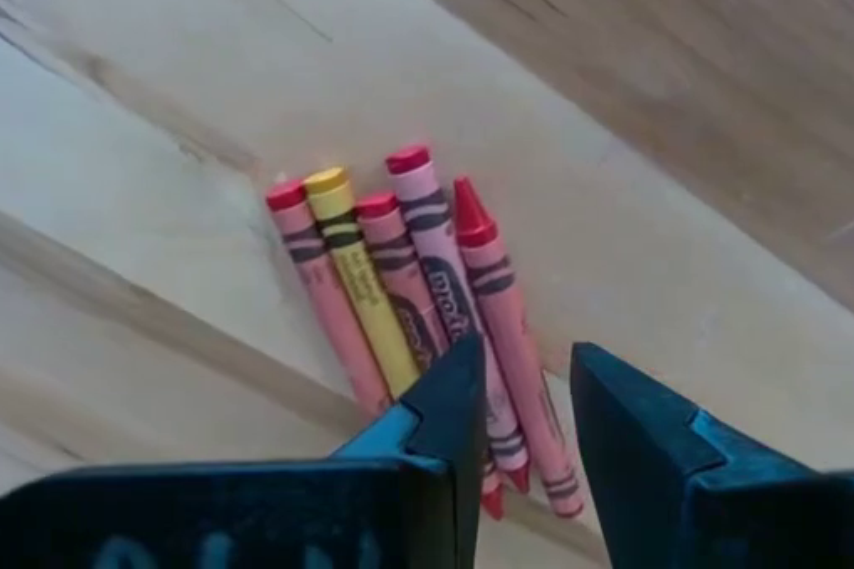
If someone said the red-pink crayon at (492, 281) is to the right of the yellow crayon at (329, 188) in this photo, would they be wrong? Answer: no
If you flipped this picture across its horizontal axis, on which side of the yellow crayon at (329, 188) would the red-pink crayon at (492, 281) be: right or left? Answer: right
